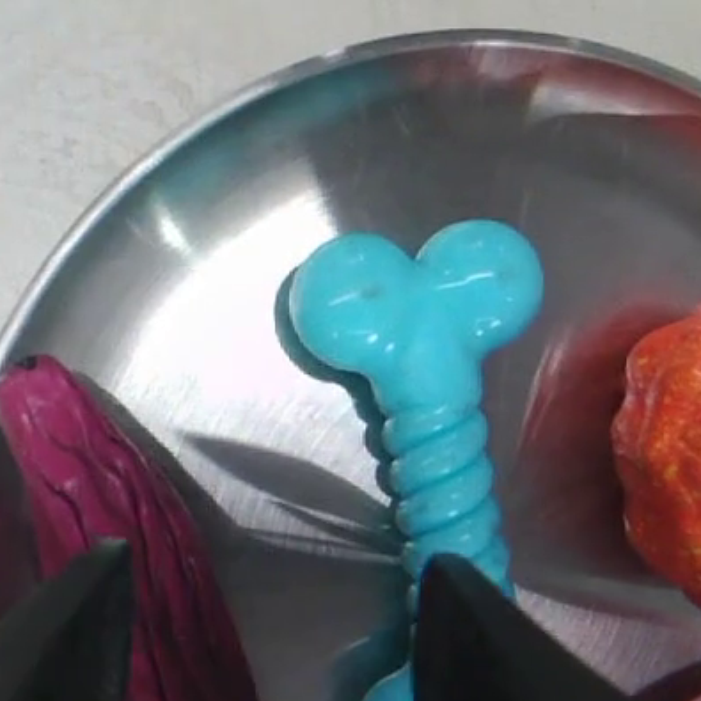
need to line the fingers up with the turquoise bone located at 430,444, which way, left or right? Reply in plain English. Relative to the gripper, the turquoise bone located at 430,444 is on the right.
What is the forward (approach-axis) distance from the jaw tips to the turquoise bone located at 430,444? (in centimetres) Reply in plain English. To be level with the turquoise bone located at 430,444, the gripper must still advance 8.1 centimetres.
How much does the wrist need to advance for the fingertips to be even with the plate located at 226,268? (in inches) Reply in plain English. Along where the gripper points, the separation between its tips and the plate located at 226,268 is 4.2 inches.
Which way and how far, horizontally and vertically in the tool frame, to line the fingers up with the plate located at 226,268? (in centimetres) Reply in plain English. To line the gripper up with the plate located at 226,268 in its own frame, it should move 0.8 centimetres to the left and 2.7 centimetres up.
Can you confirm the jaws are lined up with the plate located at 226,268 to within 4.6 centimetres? yes
